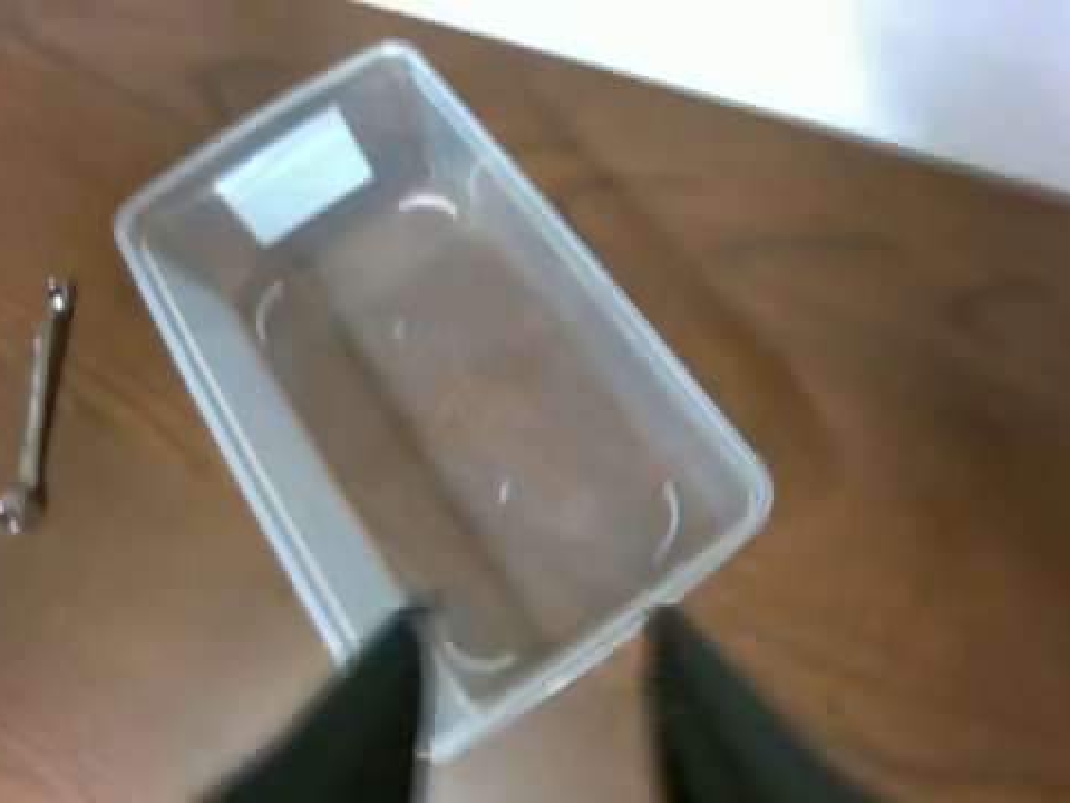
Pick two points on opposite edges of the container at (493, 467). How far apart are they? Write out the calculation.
Actual size ~ 32.7 cm
Edge pixels: (211, 142), (616, 644)
Apparent size = sqrt((616 - 211)**2 + (644 - 142)**2) = 645 px
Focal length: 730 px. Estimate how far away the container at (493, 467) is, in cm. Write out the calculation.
Distance from the camera = focal length * actual size / apparent size = 730 * 32.7 / 645 = 37.0 cm
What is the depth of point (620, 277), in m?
0.43
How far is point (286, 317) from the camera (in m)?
0.45
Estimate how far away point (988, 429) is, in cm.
37.9
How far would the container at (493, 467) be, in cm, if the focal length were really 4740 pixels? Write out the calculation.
Distance from the camera = focal length * actual size / apparent size = 4740 * 32.7 / 645 = 240.3 cm
